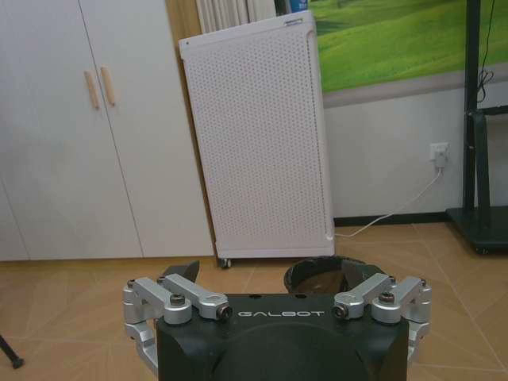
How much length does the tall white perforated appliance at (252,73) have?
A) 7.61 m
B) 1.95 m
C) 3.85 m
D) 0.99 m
D

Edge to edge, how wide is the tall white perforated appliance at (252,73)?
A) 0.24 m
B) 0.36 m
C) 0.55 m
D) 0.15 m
C

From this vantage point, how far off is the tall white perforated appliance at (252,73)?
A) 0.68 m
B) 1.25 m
B

